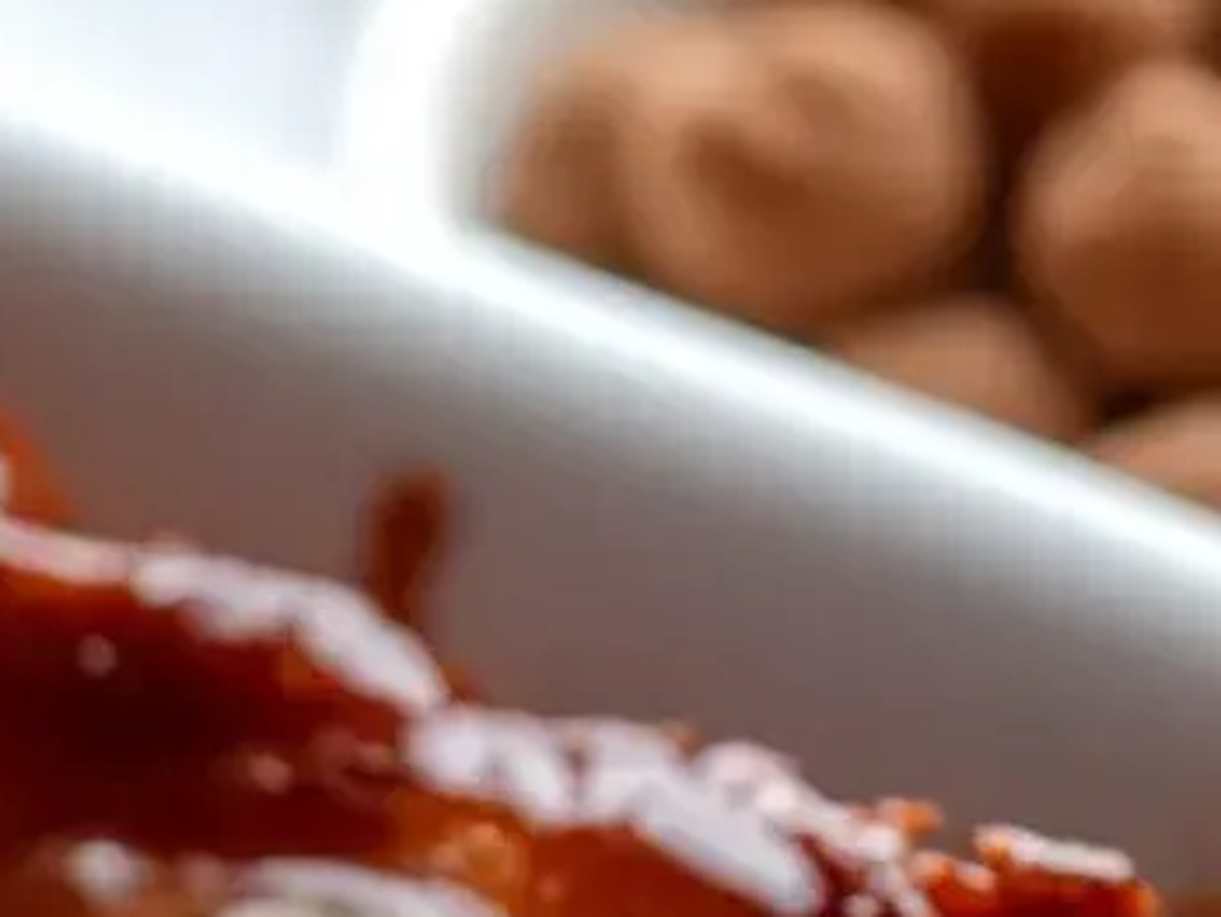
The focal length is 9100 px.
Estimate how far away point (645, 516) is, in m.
0.36
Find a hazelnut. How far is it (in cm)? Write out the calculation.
Pixel: (806, 162)
Opposite edges: (624, 211), (977, 120)
Span in the image = sqrt((977 - 624)**2 + (211 - 120)**2) = 365 px
Real span ~ 1.7 cm
Distance from the camera = focal length * real span / span in the image = 9100 * 1.7 / 365 = 42.4 cm
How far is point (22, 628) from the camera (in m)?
0.33
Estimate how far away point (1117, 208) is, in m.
0.42
